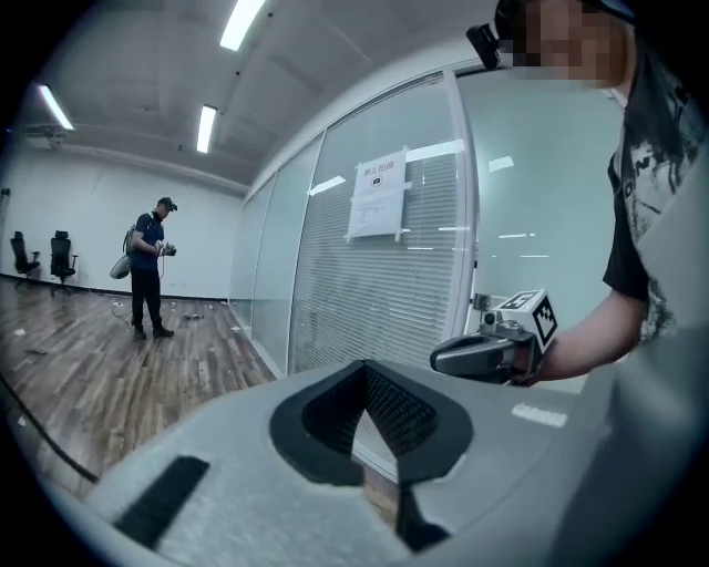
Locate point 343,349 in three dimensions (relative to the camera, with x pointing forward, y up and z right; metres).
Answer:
(0.916, -0.381, -0.095)

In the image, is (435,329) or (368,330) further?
(368,330)

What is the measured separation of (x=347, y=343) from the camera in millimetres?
903

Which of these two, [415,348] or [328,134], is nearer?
[415,348]

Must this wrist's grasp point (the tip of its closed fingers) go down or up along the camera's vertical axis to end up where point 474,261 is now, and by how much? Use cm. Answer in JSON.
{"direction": "up", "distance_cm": 13.0}

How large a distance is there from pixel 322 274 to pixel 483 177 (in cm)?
99.4

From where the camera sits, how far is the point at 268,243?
179.5 centimetres

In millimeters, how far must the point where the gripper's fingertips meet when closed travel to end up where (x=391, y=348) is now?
680

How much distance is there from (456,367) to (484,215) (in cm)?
63.1

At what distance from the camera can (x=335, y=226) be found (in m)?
1.035

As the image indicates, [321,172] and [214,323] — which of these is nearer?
[321,172]

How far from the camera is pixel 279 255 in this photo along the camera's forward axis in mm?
1539

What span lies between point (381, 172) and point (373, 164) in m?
0.100

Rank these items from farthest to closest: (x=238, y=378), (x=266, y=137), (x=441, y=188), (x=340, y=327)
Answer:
(x=266, y=137) → (x=238, y=378) → (x=340, y=327) → (x=441, y=188)

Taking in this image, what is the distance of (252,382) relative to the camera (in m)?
1.207

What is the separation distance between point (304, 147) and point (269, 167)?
1232 millimetres

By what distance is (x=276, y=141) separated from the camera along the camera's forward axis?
239.1 cm

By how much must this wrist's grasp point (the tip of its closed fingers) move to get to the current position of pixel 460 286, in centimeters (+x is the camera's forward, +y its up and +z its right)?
(45.7, 4.1, 36.0)

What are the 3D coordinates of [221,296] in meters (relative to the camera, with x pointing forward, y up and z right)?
(3.418, -0.330, -3.421)

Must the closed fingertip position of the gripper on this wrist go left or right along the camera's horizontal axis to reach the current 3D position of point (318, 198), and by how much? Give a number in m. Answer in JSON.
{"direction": "left", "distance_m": 0.332}

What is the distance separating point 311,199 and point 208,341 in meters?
2.125

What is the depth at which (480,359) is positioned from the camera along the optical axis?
13.7 centimetres

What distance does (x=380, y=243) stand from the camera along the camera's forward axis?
80.7cm

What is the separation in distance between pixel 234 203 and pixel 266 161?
1.589 meters

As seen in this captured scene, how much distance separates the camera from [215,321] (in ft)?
7.558

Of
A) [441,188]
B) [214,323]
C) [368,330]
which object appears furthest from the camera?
[214,323]

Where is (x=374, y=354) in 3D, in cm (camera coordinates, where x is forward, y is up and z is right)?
(78.3, -35.5, 7.1)
